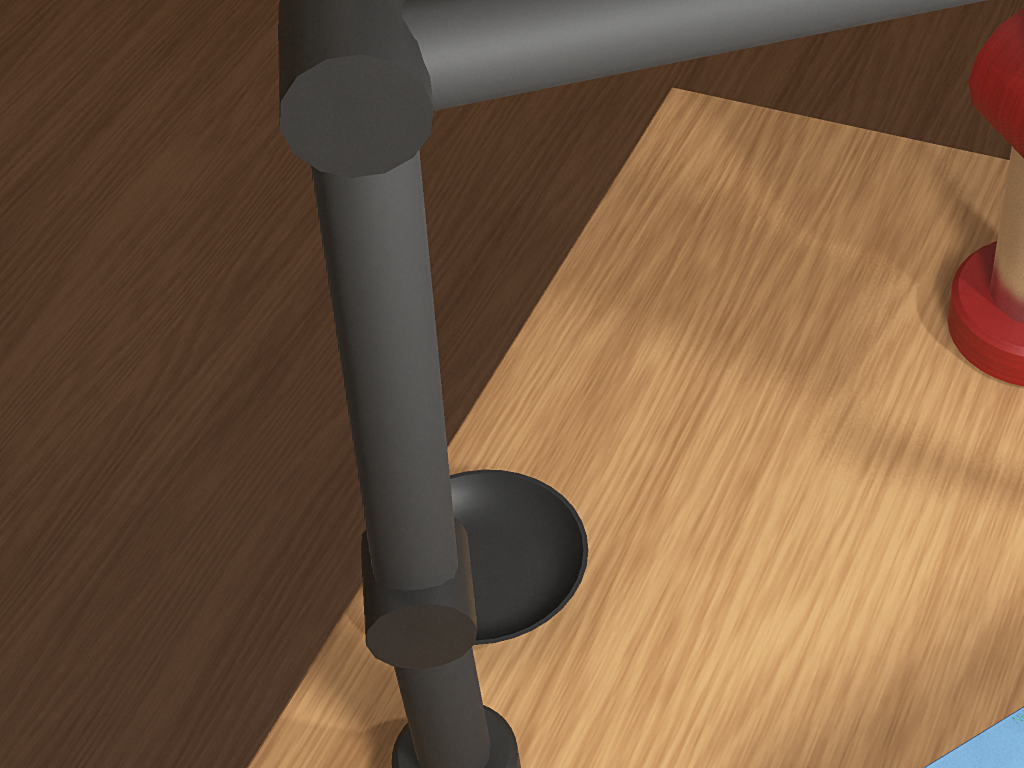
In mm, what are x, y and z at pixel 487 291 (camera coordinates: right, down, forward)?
(-34, -127, 2425)

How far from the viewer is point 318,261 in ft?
8.192

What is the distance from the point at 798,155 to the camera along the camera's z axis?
51.10 inches

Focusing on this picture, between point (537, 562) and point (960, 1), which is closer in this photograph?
point (960, 1)

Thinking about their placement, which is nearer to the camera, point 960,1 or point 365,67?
point 365,67

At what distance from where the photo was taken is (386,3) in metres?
0.600

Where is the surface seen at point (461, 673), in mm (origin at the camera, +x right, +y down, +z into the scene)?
(-25, 142, 867)

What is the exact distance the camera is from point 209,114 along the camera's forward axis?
2.746m

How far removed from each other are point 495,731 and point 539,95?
186.3 cm

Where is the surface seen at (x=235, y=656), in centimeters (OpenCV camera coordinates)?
(-32.2, 31.7, 205.4)

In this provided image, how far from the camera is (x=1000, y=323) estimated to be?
1.119 metres

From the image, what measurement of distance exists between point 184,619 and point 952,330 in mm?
1204

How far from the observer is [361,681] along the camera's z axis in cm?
102.3

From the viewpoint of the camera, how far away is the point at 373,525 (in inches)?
30.69

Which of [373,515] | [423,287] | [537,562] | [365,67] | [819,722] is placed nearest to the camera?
[365,67]

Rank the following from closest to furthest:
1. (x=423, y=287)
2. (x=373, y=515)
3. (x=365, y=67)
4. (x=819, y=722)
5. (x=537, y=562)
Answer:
1. (x=365, y=67)
2. (x=423, y=287)
3. (x=373, y=515)
4. (x=819, y=722)
5. (x=537, y=562)

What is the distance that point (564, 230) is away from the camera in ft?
8.183

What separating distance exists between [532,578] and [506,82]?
1.604 ft

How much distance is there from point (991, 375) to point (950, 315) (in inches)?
1.96

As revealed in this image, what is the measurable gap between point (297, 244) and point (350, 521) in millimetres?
521

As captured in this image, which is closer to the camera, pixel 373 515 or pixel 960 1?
pixel 960 1

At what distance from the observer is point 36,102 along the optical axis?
2.807 meters

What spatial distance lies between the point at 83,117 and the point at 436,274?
0.701 metres
